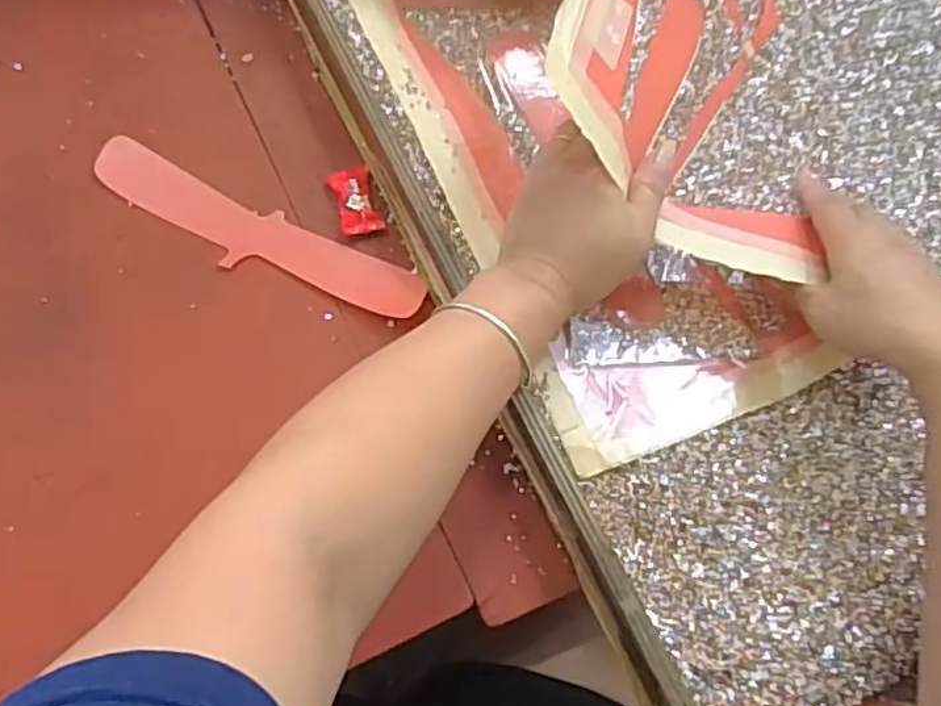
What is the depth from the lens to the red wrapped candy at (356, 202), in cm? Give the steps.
Edges: (346, 169), (367, 237)
Real span across the line of sight ~ 4.5 cm
Span in the image = sqrt((367 - 346)**2 + (237 - 169)**2) = 71 px
Focal length ~ 760 px
Depth = focal length * real span / span in the image = 760 * 4.5 / 71 = 48.2 cm
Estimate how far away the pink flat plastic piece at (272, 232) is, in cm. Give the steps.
Edges: (94, 163), (413, 316)
Real span across the line of sight ~ 22.4 cm
Span in the image = sqrt((413 - 94)**2 + (316 - 163)**2) = 354 px
Depth = focal length * real span / span in the image = 760 * 22.4 / 354 = 48.1 cm
